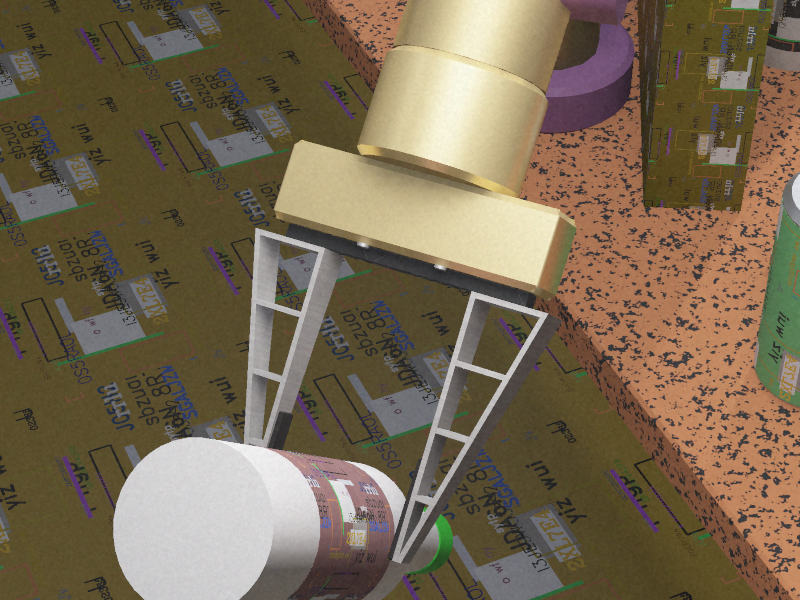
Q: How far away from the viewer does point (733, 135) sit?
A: 1059 mm.
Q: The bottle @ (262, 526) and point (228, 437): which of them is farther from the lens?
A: Point (228, 437).
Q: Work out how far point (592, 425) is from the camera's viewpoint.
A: 2164 mm.
